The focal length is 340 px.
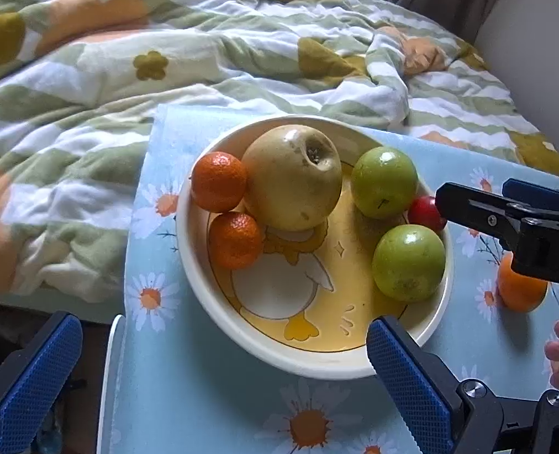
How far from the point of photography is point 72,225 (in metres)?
0.39

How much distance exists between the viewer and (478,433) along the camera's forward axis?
0.06 m

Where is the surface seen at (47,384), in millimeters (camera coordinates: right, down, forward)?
(-64, 46, 73)

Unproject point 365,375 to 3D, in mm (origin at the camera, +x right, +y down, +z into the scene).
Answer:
(52, 84, 177)

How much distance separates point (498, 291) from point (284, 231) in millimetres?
219

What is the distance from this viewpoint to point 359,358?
194 mm

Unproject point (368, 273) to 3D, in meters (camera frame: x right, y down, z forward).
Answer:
(0.066, 0.034, 0.245)

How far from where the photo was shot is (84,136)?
18.62 inches

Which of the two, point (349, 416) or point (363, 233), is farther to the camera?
point (363, 233)

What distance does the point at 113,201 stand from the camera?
1.340 feet

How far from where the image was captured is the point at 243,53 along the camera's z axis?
24.21 inches

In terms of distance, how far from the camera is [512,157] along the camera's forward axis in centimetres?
61.6

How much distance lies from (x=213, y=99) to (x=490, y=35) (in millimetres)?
1276

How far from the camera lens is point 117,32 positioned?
566 millimetres

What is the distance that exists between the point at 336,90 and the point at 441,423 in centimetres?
60.9

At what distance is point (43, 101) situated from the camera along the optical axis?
46.8 centimetres

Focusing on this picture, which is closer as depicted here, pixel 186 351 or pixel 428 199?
pixel 186 351

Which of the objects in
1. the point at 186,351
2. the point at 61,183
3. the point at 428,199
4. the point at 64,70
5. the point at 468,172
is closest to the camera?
the point at 186,351

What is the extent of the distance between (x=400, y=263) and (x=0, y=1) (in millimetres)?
985

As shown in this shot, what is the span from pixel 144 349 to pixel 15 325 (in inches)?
22.98

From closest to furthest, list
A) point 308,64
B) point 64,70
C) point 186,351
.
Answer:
point 186,351 → point 64,70 → point 308,64

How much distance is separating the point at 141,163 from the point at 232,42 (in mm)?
358

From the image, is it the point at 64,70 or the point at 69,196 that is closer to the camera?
the point at 69,196
